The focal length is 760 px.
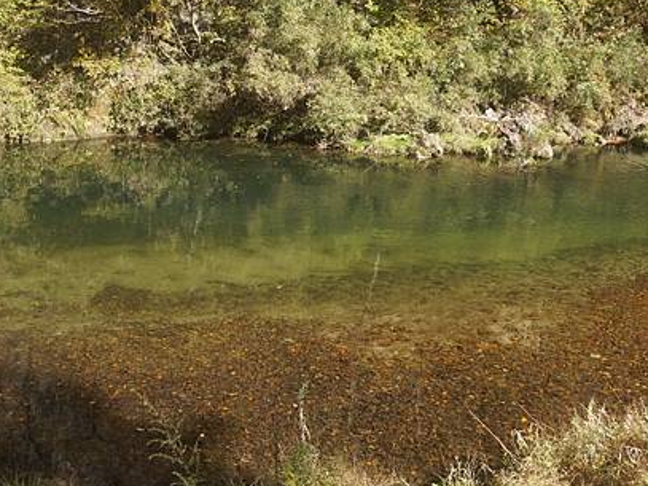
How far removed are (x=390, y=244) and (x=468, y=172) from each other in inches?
226

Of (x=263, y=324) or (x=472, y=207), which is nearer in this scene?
(x=263, y=324)

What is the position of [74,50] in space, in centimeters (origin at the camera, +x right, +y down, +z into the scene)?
(-693, -535, 2141)

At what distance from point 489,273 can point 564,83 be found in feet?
38.9

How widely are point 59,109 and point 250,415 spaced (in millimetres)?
15460

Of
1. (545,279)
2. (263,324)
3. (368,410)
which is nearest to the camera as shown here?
(368,410)

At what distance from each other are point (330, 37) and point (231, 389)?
14691 millimetres

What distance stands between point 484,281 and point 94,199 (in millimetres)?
7815

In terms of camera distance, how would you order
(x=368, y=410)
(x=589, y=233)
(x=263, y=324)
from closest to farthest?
1. (x=368, y=410)
2. (x=263, y=324)
3. (x=589, y=233)

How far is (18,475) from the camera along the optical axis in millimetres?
5773

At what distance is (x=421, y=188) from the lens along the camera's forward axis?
51.7 ft

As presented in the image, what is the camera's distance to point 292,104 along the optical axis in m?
19.7

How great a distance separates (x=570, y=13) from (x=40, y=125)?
52.5ft

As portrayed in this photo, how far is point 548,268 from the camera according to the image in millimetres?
11125

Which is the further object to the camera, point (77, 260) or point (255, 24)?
point (255, 24)

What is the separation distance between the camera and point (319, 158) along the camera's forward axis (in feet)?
60.5

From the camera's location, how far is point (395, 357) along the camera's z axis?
8.09 m

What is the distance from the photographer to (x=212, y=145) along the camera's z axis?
779 inches

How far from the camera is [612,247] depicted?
1213cm

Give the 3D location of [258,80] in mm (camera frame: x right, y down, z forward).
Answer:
(-1648, -4112, 19415)

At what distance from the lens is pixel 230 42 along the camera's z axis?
21.2 meters

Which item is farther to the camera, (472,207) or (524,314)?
(472,207)

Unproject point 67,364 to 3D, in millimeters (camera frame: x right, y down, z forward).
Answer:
(-2608, 1232, 7835)
